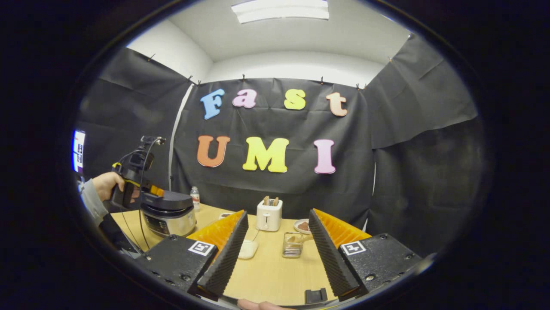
Prompt: Depth estimate for the spot at pixel x=270, y=83, please. (Unit: mm) Tell me briefly.
Response: 1204 mm from the camera.

Prompt: Depth estimate for the spot at pixel x=258, y=117, please. (Unit: mm) Tell me briefly.
Response: 1163 mm from the camera.

Prompt: Depth estimate for the rice cooker seen at x=169, y=213, please. (Unit: mm) Tell me briefly.
Response: 349 mm from the camera.

Prompt: Depth estimate for the spot at pixel x=244, y=246, please. (Unit: mm) Tell me briefly.
Response: 448 mm from the camera.

Prompt: Depth estimate for the spot at pixel x=218, y=159, please. (Unit: mm) Tell me briefly.
Response: 1115 mm from the camera.

Prompt: Depth estimate for the spot at pixel x=222, y=181, please. (Unit: mm) Tell me briefly.
Response: 1082 mm from the camera.

